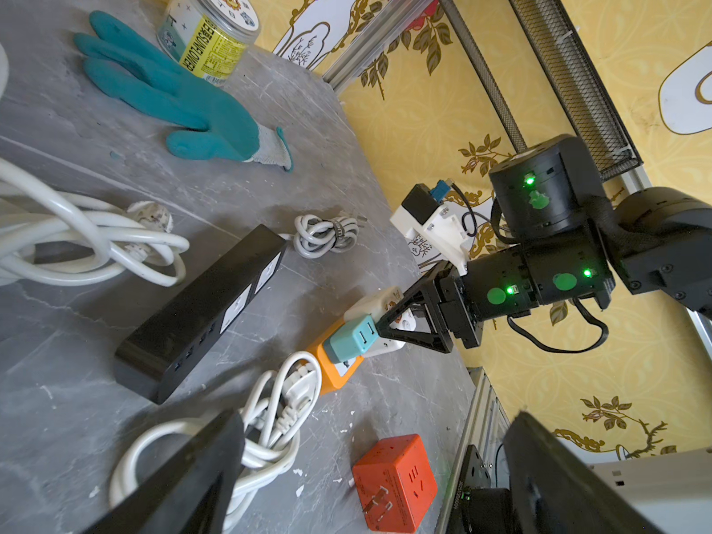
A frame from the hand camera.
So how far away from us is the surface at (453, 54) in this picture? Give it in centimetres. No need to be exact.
It's about 59 centimetres away.

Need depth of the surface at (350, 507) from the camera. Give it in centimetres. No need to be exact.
Estimated at 31 centimetres.

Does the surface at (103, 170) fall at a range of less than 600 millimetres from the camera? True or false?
true

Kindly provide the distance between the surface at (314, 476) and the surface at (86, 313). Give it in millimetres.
Just about 229 millimetres.

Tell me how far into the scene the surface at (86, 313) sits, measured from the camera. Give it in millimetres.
It's 214 millimetres away.

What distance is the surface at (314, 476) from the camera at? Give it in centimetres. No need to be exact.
Approximately 29 centimetres.

